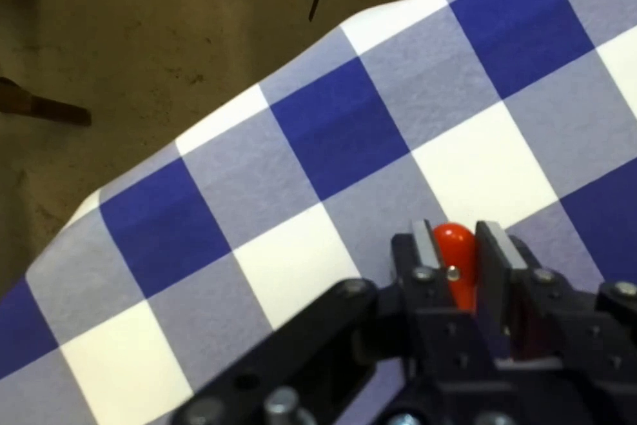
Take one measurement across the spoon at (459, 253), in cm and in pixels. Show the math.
Physical size ~ 3.1 cm
Edge pixels: (450, 222), (475, 305)
Size in pixels = sqrt((475 - 450)**2 + (305 - 222)**2) = 87 px
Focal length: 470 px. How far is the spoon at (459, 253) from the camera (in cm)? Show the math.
Depth = focal length * physical size / size in pixels = 470 * 3.1 / 87 = 16.7 cm
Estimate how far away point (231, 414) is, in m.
0.080
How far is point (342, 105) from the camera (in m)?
0.191
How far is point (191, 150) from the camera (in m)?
0.196
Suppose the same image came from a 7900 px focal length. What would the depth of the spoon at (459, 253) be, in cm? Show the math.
Depth = focal length * physical size / size in pixels = 7900 * 3.1 / 87 = 281.5 cm
